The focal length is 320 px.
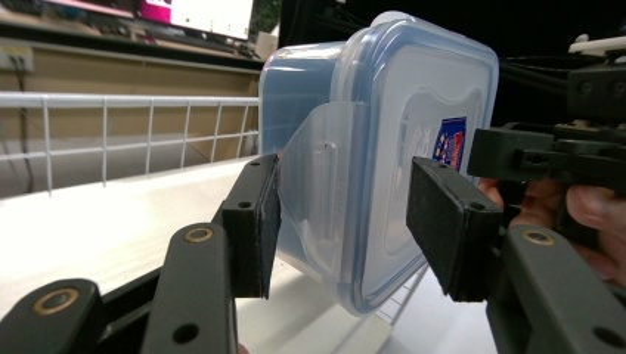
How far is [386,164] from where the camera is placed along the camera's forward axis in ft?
0.336

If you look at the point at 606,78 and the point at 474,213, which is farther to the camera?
the point at 606,78

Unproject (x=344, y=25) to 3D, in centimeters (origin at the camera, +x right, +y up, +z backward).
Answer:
(13.1, 62.9, -132.4)

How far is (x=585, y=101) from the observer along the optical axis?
0.648 ft

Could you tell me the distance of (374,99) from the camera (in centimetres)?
9.1

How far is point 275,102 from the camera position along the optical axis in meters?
0.115

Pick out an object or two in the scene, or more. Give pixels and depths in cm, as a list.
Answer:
- side latch (318, 192): 10.3 cm

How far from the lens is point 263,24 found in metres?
1.968

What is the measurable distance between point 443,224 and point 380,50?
0.050 meters

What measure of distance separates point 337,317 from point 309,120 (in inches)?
13.85

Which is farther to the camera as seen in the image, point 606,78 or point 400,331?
point 400,331

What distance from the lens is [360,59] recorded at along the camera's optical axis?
0.089 m

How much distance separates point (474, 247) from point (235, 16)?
2.066 meters

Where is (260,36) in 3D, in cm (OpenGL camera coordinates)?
(-32.1, 86.3, -195.2)

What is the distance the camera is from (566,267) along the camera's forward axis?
0.187 feet

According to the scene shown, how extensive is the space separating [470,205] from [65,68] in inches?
54.57

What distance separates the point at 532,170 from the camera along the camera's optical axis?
15.8 cm

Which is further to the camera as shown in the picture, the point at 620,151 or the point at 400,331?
the point at 400,331
